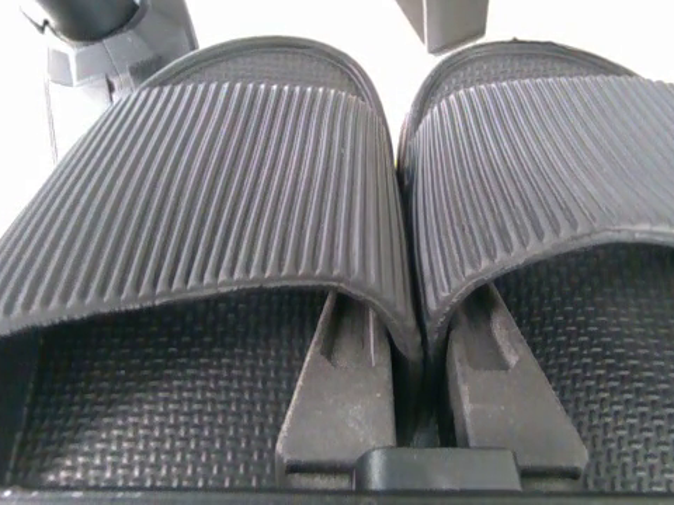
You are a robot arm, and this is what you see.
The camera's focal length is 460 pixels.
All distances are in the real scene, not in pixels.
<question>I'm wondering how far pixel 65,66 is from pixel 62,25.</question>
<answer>35 millimeters or so.</answer>
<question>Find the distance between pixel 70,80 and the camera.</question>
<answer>Maybe 443 millimeters.</answer>
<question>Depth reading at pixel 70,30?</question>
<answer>Looks like 423 millimeters.</answer>
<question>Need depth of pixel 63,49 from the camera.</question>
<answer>Depth: 435 millimeters.</answer>
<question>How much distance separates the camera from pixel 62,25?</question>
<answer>That's 422 millimeters.</answer>
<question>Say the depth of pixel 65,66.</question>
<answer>About 439 millimeters from the camera.</answer>
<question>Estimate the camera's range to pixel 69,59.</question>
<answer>437 millimeters or so.</answer>
